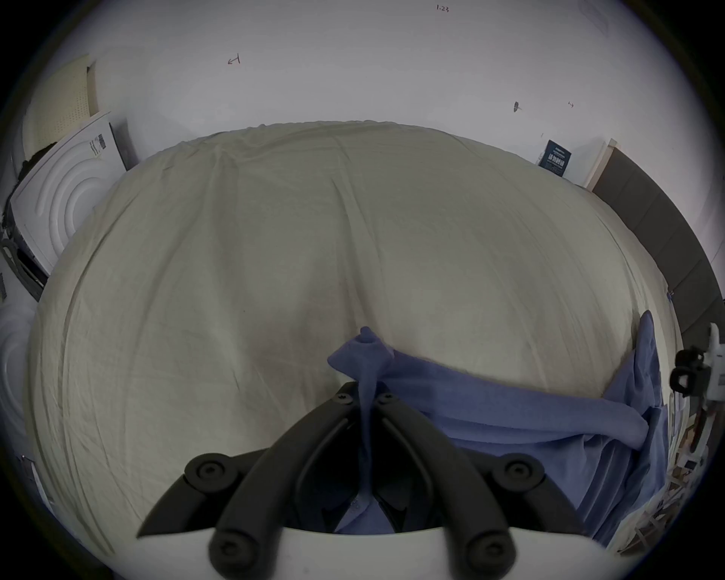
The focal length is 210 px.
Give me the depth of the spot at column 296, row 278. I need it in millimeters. Looks like 154 millimetres.
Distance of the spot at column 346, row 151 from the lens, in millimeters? It's about 310 millimetres away.
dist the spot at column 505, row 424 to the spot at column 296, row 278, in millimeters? ~187 millimetres
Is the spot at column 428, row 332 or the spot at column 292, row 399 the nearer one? The spot at column 292, row 399 is closest.
